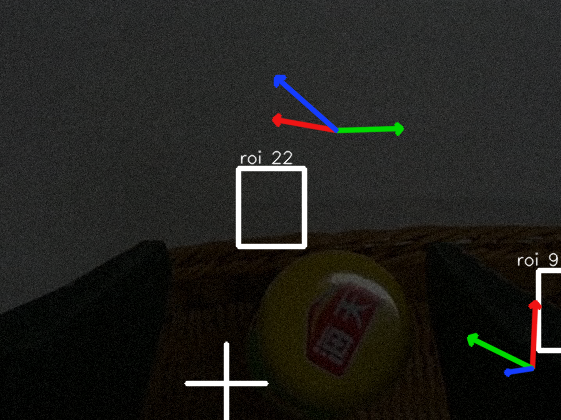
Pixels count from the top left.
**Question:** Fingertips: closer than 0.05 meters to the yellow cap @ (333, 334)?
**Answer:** yep

